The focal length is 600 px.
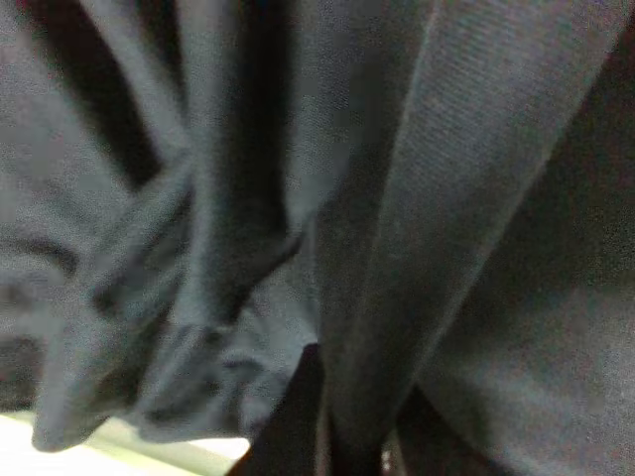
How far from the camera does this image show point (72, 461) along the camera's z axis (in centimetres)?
26.1
